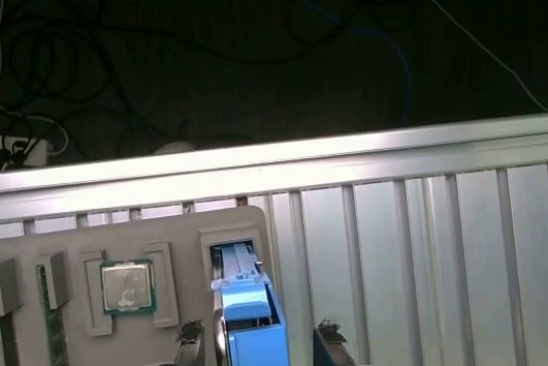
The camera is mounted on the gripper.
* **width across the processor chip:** 3 centimeters
